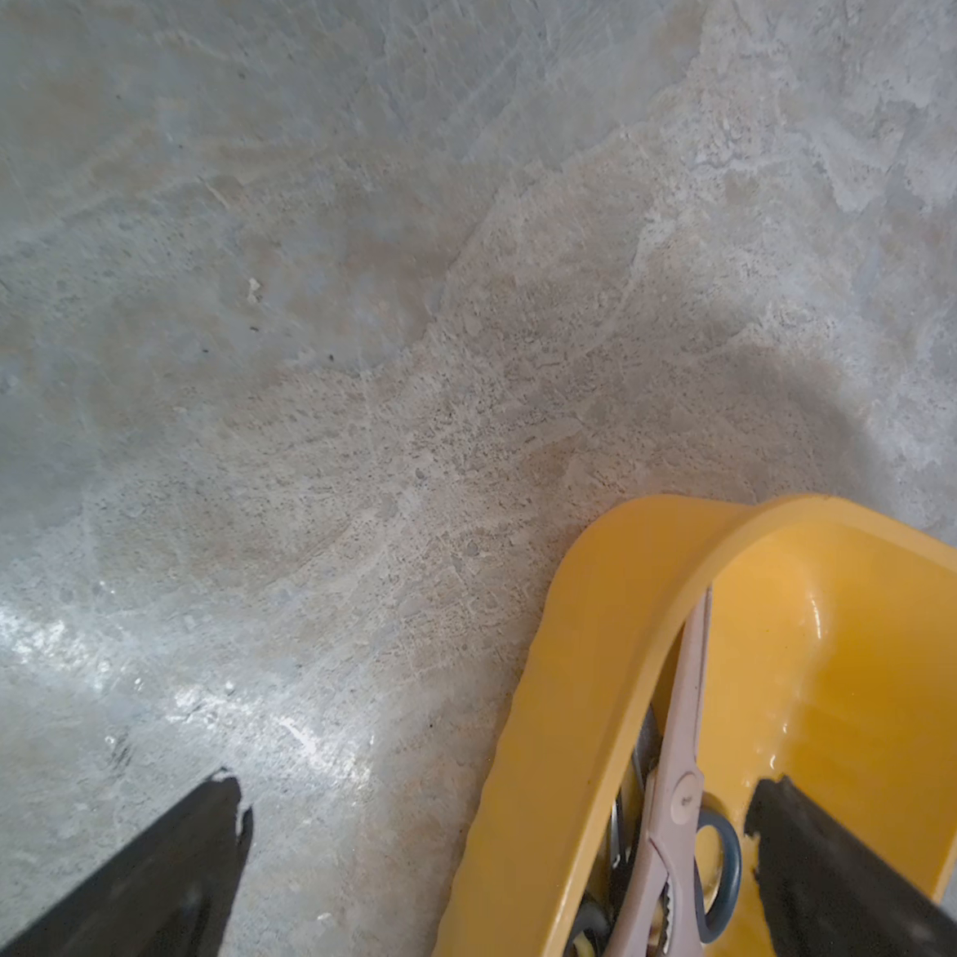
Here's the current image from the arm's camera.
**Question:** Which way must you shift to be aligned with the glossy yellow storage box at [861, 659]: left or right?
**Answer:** The glossy yellow storage box at [861, 659]? right.

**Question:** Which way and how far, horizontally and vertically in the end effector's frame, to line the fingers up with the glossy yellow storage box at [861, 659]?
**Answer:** Move the gripper 14.0 centimeters to the right and 6.3 centimeters down.

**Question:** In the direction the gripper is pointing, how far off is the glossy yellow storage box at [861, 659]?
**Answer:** 10.0 centimeters more.

